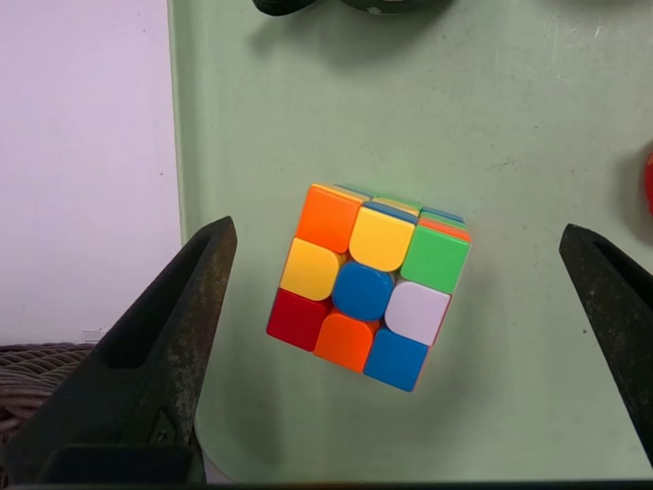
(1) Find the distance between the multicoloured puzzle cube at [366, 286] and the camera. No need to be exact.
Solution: Around 6 in.
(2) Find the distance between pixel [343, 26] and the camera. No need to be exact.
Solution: Around 7 in.
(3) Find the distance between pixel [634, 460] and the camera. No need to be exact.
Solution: Around 7 in.
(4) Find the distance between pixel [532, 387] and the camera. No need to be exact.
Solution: Around 7 in.
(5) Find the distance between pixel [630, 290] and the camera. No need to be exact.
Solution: Around 3 in.
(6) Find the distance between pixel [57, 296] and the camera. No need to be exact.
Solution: Around 10 in.
